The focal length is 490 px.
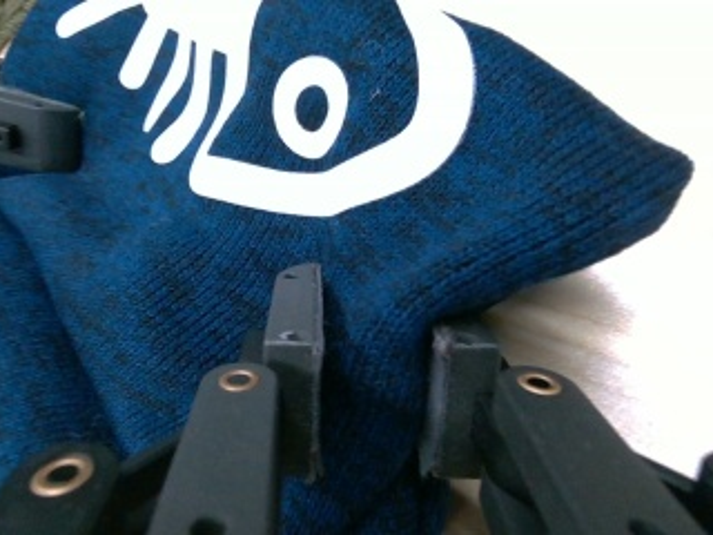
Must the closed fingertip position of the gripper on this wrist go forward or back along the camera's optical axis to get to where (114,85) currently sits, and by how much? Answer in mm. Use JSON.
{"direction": "forward", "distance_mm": 62}

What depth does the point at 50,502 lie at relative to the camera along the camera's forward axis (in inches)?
1.86

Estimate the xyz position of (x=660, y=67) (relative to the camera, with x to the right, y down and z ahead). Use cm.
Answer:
(7.8, -5.2, 13.2)

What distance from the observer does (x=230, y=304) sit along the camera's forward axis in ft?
0.359

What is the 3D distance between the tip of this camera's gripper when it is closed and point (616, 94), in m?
0.089

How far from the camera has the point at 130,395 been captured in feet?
0.333

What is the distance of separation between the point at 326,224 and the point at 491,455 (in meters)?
0.056

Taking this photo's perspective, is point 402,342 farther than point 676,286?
No

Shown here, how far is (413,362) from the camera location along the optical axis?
84 mm

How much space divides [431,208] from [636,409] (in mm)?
58

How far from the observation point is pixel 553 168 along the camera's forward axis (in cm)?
8.0

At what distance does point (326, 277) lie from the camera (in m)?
0.097

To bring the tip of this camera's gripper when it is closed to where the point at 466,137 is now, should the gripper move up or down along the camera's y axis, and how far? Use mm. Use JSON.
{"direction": "up", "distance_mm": 30}

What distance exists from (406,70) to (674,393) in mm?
82

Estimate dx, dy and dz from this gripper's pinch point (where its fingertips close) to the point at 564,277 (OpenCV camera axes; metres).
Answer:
(0.050, -0.004, 0.004)

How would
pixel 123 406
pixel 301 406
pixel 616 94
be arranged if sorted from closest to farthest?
pixel 301 406
pixel 123 406
pixel 616 94

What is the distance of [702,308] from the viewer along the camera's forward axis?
4.12 inches

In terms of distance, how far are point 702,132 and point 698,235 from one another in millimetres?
28

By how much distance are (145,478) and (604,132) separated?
0.274 feet

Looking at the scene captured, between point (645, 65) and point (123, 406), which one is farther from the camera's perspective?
point (645, 65)

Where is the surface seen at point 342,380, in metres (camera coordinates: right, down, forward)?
(-0.003, 0.020, 0.085)

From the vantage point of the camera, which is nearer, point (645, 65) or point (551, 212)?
point (551, 212)

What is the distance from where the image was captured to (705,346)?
0.333 ft

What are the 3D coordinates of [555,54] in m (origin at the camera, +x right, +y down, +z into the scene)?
(0.057, -0.062, 0.145)

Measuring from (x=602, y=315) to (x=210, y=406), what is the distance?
0.287ft

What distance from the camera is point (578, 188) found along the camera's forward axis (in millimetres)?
78

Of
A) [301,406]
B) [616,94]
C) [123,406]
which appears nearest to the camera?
[301,406]
